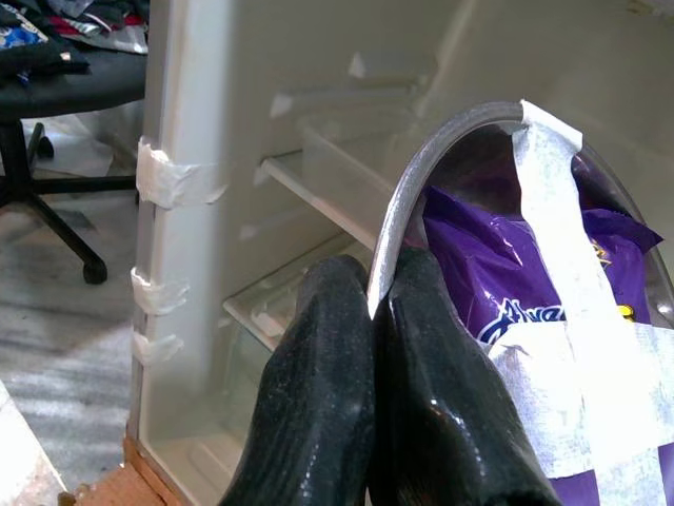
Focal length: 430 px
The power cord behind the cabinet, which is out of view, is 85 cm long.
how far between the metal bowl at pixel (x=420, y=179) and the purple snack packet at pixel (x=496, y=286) About 4.0 cm
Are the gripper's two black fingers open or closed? Closed on a rim
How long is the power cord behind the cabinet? 85 cm
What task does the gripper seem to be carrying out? It seems to be moving a metal bowl with a packet in it into or out of a fridge-like compartment.
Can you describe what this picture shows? Black gripper fingers hold the rim of a metal bowl containing a purple packet with white tape across it, in front of a pale fridge-like interior with shelves, with an office chair off to the left.
